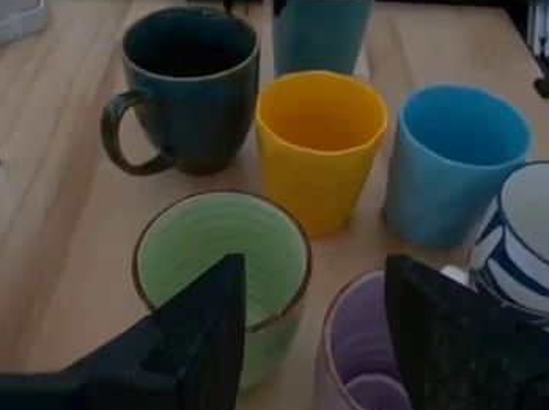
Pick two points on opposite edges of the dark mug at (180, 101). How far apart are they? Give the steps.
Actual span ≈ 12.6 cm
Endpoints: (167, 168), (199, 6)
Span in pixels = √((199 − 167)² + (168 − 6)²) = 165 px
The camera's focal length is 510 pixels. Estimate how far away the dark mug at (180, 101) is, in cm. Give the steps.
Depth = focal length × actual span ÷ span in pixels = 510 × 12.6 ÷ 165 = 38.9 cm
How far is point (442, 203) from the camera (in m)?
0.343
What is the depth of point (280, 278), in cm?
27.8
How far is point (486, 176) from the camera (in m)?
0.314
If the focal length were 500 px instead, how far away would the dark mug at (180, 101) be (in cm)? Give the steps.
Depth = focal length × actual span ÷ span in pixels = 500 × 12.6 ÷ 165 = 38.2 cm
